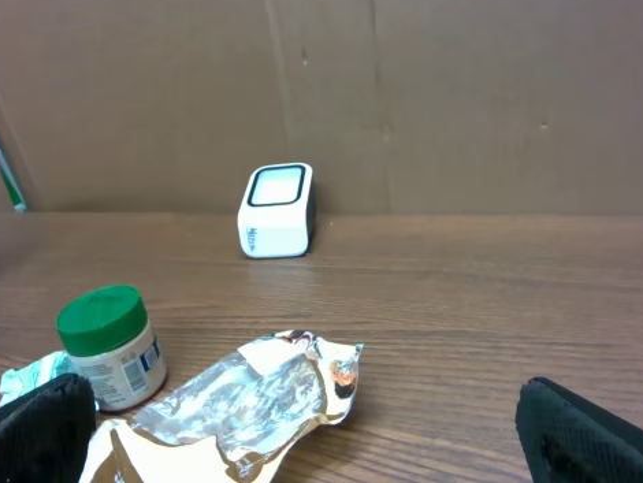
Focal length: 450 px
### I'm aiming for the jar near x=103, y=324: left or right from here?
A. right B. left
B.

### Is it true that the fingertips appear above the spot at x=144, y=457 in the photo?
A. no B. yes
B.

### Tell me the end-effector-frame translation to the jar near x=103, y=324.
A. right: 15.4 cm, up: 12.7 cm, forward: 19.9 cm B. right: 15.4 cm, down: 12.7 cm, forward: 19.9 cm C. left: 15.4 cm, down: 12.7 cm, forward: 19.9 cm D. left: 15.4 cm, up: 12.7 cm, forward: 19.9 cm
C.

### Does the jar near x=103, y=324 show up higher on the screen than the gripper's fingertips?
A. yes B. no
A.

